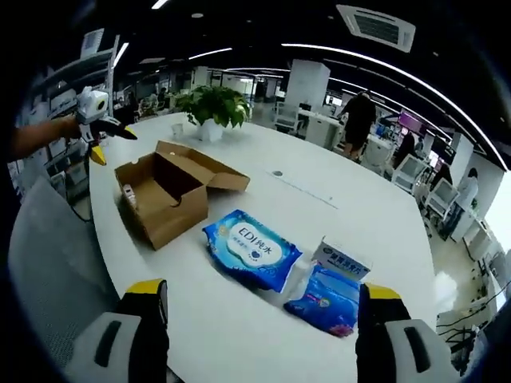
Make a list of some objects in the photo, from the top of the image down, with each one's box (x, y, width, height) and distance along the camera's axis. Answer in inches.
green potted plant: [176, 86, 73, 56]; 26.2 in
white office chair: [274, 102, 26, 31]; 122.3 in
white desk: [299, 109, 45, 20]; 115.4 in
white desk: [90, 113, 346, 270]; 8.0 in
white cup: [172, 123, 12, 17]; 30.1 in
white office chair: [360, 140, 34, 36]; 93.5 in
open cardboard box: [115, 141, 135, 109]; 17.3 in
blue wet wipes pack: [203, 210, 99, 82]; 11.5 in
small white box: [313, 236, 59, 44]; 11.7 in
blue wet wipes pack: [284, 264, 76, 74]; 8.2 in

